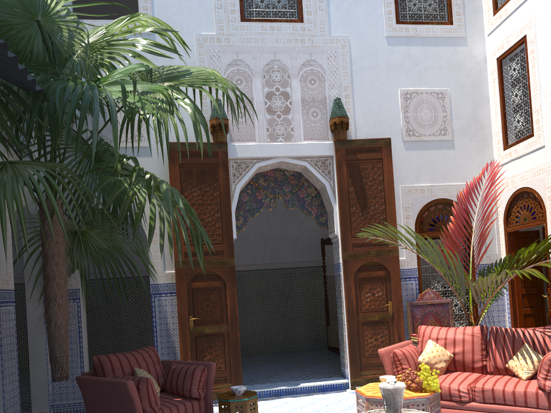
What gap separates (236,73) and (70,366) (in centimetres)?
326

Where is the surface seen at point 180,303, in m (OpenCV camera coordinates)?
(-0.90, 0.90, 4.42)

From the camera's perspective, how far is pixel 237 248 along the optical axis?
748 centimetres

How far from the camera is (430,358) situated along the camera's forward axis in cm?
351

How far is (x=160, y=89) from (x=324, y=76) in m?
2.52

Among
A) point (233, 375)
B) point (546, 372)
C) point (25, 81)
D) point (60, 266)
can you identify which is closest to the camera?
point (25, 81)

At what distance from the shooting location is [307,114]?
199 inches

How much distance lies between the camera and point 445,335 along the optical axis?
3701 mm

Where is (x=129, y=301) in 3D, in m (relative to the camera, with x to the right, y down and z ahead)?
(-2.21, 1.43, 7.10)

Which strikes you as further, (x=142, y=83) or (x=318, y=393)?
(x=318, y=393)

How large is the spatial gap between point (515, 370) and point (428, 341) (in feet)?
2.10

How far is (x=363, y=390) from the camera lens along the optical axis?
124 inches

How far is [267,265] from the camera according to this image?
749 centimetres

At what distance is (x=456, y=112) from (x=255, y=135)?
7.17ft

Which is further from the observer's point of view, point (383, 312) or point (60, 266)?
point (383, 312)

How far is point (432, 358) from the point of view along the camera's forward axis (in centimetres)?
351

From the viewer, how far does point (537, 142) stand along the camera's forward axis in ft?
15.2

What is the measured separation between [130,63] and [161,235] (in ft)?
4.32

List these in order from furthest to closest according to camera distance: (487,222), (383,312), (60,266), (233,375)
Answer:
(383,312)
(233,375)
(487,222)
(60,266)

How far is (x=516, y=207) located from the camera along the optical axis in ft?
16.1

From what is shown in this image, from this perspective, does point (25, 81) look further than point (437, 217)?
No

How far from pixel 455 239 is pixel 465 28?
2.59 m

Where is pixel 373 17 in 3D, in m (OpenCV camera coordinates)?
(1.03, -1.94, 5.36)
